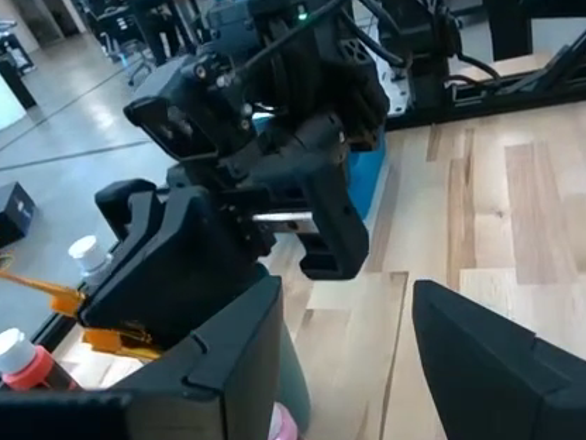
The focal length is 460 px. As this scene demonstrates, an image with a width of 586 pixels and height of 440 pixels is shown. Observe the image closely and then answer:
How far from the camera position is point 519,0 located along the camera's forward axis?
759 millimetres

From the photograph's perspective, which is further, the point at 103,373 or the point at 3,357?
the point at 103,373

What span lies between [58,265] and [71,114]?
3175 millimetres

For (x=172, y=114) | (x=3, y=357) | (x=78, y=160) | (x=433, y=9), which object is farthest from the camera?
(x=78, y=160)

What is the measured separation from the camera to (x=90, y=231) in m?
2.655

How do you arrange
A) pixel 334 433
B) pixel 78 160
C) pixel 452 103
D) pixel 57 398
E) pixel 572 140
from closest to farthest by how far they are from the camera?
pixel 57 398, pixel 334 433, pixel 572 140, pixel 452 103, pixel 78 160

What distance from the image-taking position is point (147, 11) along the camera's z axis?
3.947 m

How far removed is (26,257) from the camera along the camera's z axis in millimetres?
2674

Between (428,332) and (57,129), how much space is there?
5.427m

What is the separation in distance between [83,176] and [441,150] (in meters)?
3.374

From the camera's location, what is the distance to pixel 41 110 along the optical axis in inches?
212.12

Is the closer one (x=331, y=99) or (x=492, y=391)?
(x=492, y=391)

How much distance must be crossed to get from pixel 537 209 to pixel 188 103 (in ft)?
1.095

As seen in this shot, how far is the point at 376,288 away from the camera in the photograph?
1.311ft

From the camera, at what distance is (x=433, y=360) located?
9.2 centimetres

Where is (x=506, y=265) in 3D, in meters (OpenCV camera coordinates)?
(0.176, 0.038, 0.370)

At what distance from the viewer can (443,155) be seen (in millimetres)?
534

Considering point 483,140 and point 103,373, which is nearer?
point 103,373

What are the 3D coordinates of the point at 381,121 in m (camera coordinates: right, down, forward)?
(0.067, -0.074, 0.344)

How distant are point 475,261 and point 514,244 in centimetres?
3.8

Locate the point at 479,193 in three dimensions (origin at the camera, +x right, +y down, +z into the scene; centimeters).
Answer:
(18.9, -2.6, 45.6)

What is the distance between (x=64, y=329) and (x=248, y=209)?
0.371 metres

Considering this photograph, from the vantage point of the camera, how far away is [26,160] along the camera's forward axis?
4259 millimetres
